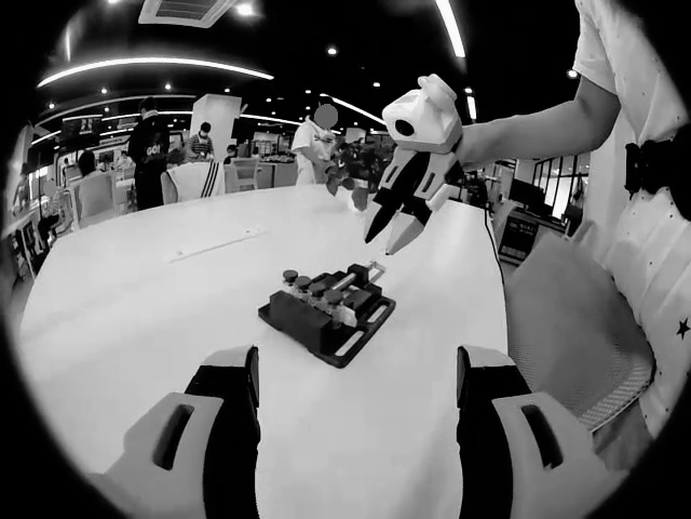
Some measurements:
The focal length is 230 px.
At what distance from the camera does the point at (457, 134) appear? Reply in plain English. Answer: The point at (457, 134) sits 22.1 cm from the camera.
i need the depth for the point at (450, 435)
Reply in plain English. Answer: The point at (450, 435) is at a depth of 15.1 cm.
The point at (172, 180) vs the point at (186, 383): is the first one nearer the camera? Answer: no
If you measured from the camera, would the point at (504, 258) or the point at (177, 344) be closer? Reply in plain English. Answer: Out of the point at (504, 258) and the point at (177, 344), closest to the camera is the point at (177, 344).
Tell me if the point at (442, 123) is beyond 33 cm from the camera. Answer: no
